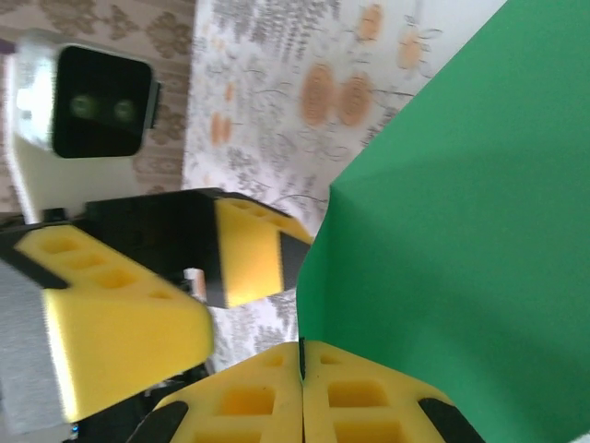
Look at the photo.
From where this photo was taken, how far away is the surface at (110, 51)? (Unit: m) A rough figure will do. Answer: 0.14
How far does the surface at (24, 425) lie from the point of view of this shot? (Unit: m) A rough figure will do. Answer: 0.10
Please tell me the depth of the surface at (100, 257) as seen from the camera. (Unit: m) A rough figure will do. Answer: 0.10
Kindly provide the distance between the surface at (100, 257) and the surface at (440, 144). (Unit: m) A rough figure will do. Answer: 0.13
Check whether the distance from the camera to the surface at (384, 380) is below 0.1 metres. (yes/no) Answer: Yes
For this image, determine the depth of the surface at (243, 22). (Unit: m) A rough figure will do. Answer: 0.34
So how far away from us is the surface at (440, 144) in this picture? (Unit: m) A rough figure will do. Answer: 0.14
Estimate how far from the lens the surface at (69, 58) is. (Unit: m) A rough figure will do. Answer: 0.12
